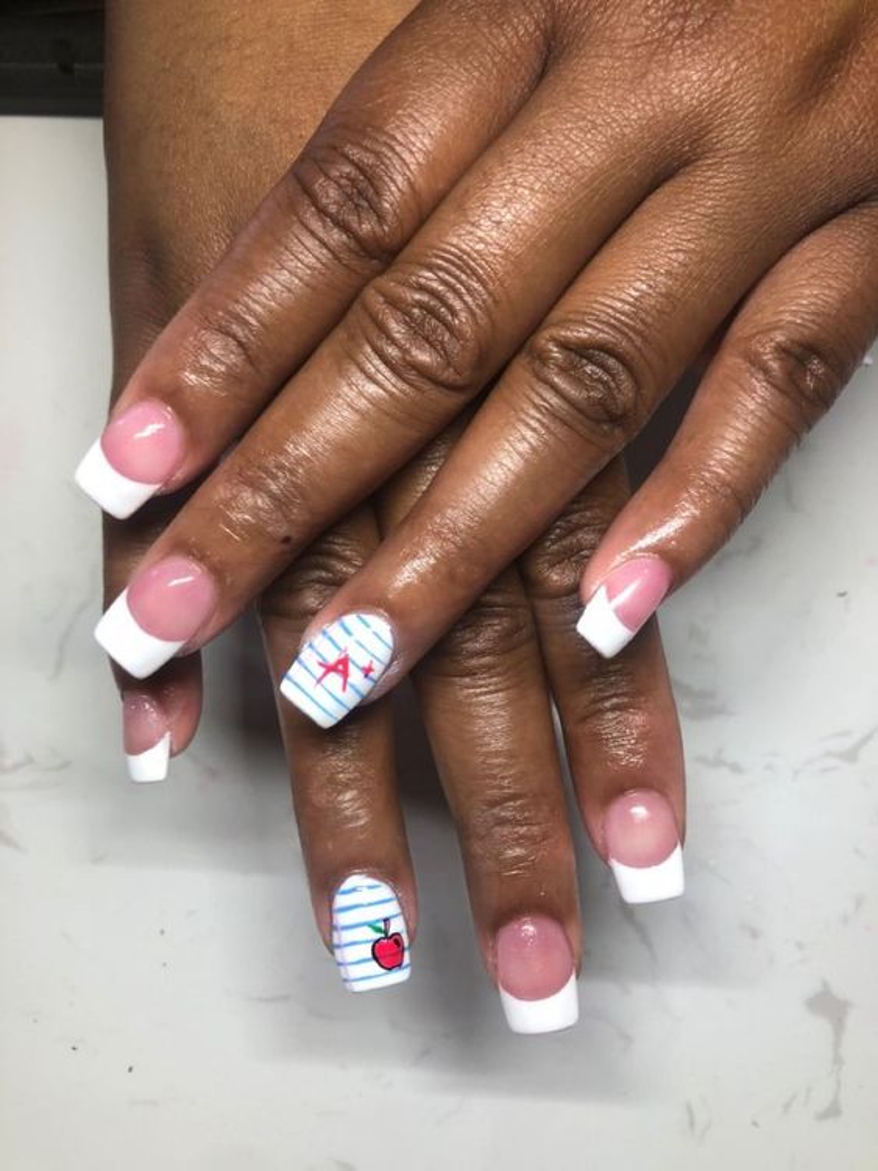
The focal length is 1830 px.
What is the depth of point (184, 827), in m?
0.320
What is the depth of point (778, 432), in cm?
27.4
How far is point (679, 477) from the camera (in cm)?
27.1
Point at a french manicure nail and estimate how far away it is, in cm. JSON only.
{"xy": [156, 615], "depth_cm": 27.1}
